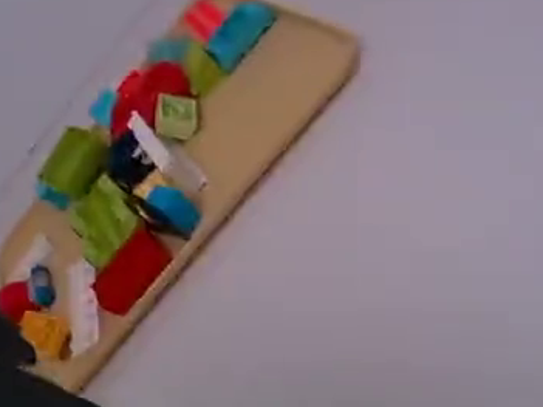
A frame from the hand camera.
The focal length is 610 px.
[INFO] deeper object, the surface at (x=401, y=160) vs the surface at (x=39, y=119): The surface at (x=39, y=119).
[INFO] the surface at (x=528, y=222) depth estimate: 31cm.
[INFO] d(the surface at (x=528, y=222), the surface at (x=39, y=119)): 61cm.
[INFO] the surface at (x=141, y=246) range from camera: 46cm.
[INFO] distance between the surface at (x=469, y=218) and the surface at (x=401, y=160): 6cm.
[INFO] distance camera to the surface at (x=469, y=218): 33cm.
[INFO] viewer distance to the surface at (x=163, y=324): 43cm.
